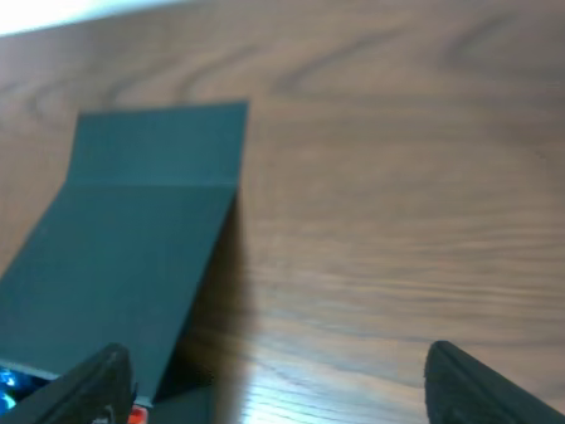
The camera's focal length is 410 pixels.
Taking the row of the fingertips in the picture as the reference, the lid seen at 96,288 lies above it.
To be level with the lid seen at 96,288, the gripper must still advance 19.8cm.
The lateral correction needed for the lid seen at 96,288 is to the left.
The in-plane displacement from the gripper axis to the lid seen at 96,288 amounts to 14.1cm left and 10.8cm down.
